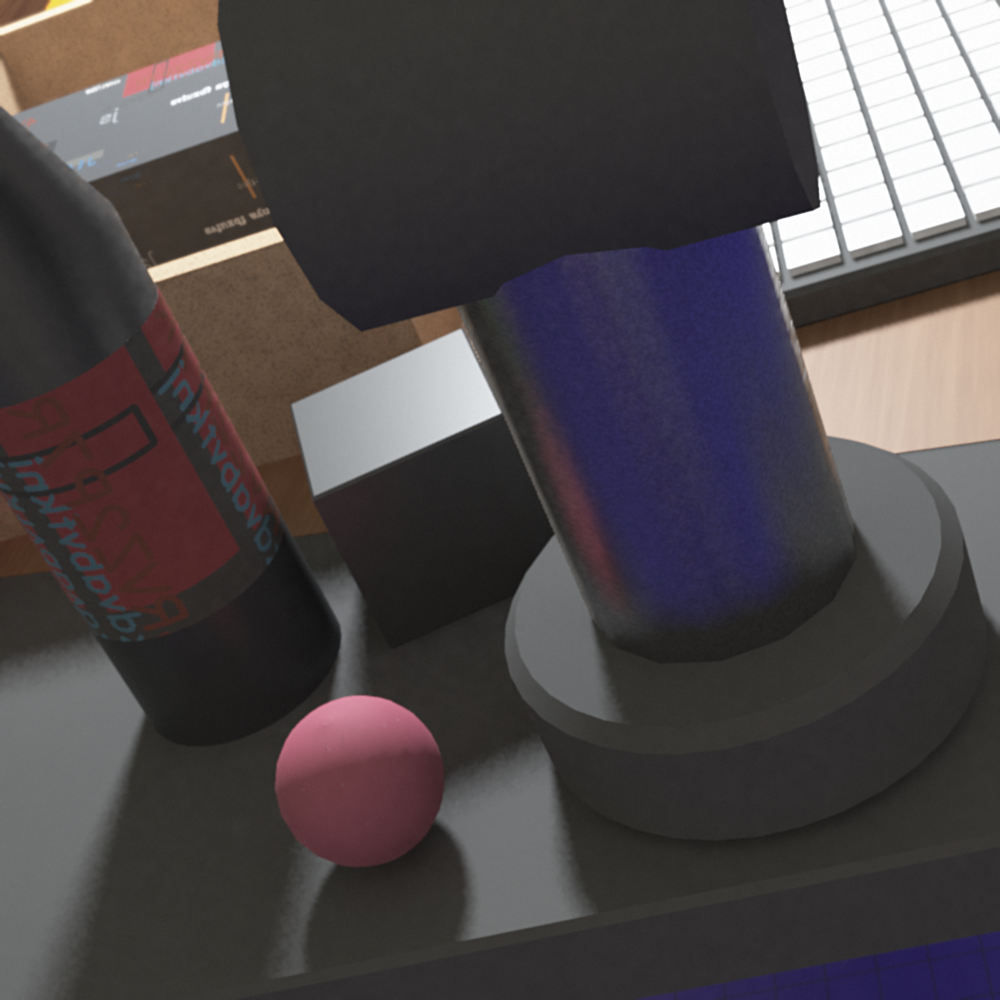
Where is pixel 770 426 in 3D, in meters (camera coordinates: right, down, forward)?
(0.054, -0.015, 0.338)

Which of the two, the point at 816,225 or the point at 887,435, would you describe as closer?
the point at 887,435

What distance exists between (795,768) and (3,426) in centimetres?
20.0

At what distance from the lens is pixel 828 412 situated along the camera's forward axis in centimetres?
48.1

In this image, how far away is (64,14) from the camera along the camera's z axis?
34.06 inches

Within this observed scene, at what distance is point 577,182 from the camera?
289 mm

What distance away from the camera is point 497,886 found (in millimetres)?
382

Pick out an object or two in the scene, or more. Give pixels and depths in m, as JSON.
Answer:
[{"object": "cube", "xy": [422, 487], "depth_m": 0.442}]

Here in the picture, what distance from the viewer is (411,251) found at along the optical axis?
302 millimetres

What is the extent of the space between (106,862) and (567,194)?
23.6cm

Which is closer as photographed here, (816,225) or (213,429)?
(213,429)

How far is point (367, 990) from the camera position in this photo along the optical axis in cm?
38.2

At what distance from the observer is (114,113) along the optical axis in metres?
0.669

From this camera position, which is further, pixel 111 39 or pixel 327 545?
pixel 111 39

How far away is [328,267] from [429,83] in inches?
1.59

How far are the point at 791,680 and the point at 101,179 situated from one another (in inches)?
15.36

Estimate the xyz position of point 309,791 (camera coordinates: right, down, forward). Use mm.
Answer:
(-43, 65, 380)

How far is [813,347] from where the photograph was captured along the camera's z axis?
0.511 metres
